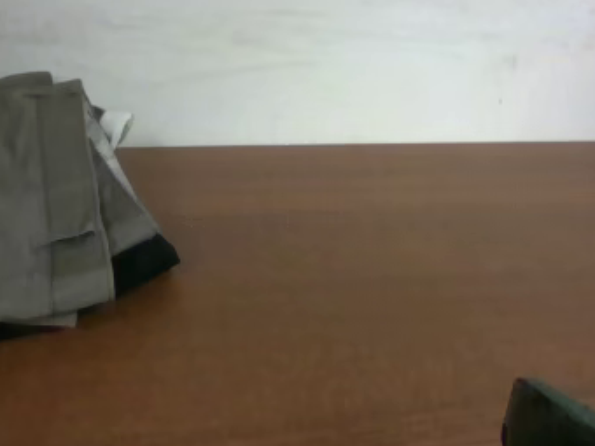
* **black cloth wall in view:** NO
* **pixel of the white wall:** <375, 0>
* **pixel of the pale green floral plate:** Can't see any pale green floral plate
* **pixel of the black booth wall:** Not in this picture
